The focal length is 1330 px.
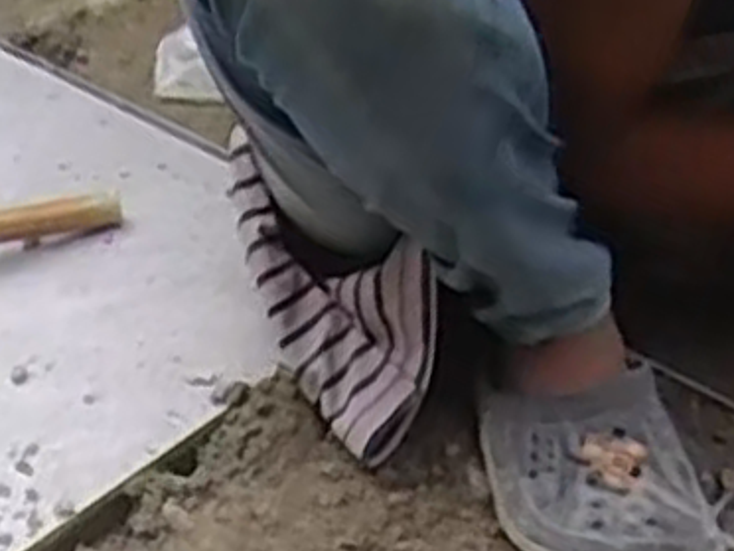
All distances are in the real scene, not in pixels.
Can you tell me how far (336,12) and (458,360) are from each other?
31.4 cm

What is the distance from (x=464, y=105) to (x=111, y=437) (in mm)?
373

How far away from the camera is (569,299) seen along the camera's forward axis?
29.36 inches

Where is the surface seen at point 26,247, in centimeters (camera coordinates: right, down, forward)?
(-25.5, -2.0, 100.0)

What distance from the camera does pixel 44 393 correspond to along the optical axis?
0.873 meters

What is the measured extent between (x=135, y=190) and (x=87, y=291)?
0.386ft

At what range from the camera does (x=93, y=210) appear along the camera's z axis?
99.9cm

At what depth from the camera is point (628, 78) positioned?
760 millimetres

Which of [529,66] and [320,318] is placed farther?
[320,318]

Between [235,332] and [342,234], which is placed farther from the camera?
[235,332]

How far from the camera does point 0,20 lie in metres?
1.367

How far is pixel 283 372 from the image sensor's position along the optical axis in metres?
0.848

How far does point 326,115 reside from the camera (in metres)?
0.556

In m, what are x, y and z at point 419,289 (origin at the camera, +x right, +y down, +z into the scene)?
(0.030, 0.008, 0.765)

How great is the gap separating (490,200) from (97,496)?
320 mm

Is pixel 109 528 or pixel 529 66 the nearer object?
pixel 529 66

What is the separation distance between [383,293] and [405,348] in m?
0.038

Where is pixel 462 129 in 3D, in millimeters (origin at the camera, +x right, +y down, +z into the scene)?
(41, -63, 579)

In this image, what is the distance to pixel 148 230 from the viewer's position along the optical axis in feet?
3.296

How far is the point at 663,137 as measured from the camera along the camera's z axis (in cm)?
75.6

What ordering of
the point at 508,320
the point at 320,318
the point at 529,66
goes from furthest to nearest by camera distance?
1. the point at 320,318
2. the point at 508,320
3. the point at 529,66

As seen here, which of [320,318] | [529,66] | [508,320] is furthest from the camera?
[320,318]

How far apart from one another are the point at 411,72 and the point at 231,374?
0.366 meters
